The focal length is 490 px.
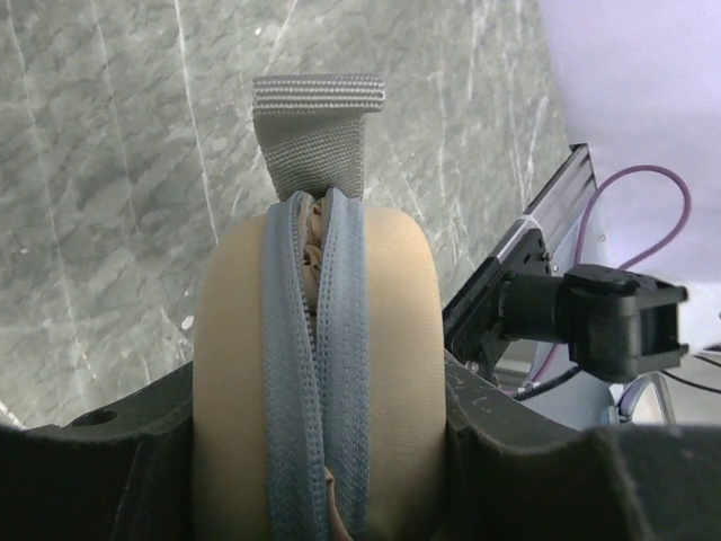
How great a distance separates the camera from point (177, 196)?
9.93 inches

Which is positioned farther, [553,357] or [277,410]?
[553,357]

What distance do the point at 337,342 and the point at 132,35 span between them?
0.229m

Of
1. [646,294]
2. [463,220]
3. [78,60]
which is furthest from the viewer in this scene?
[463,220]

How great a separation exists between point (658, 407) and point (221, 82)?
0.769 m

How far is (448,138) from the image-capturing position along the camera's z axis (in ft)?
1.383

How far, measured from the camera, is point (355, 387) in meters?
0.072

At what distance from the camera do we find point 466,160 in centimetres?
44.4

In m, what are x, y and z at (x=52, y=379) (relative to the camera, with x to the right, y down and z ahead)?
(-0.137, 0.048, 0.214)

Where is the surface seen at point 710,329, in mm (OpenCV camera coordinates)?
(275, 47, 378)

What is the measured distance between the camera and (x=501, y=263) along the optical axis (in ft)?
1.585

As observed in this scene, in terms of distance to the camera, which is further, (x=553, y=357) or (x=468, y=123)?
(x=553, y=357)

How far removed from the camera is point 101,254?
227 mm

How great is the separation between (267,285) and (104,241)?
7.16 inches

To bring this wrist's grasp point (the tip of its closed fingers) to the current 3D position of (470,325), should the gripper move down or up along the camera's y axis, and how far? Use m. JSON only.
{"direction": "down", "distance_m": 0.031}

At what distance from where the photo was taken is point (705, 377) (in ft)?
2.230

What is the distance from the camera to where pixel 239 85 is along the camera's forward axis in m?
0.276

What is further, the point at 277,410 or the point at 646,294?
the point at 646,294

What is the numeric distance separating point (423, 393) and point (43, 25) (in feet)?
0.765

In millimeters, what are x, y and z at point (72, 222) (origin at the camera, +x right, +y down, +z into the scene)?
(-130, -22, 218)

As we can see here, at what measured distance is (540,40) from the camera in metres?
0.543

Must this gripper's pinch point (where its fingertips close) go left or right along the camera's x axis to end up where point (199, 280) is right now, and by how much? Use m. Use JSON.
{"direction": "left", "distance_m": 0.080}

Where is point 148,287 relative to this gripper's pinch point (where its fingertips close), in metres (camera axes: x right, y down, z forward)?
(-0.100, -0.010, 0.094)

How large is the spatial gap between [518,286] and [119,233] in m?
0.351

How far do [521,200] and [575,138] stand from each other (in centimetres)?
19.2

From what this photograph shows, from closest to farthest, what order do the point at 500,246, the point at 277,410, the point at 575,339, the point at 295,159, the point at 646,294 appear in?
the point at 277,410
the point at 295,159
the point at 646,294
the point at 575,339
the point at 500,246

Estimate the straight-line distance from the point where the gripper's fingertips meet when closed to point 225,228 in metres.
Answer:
0.147
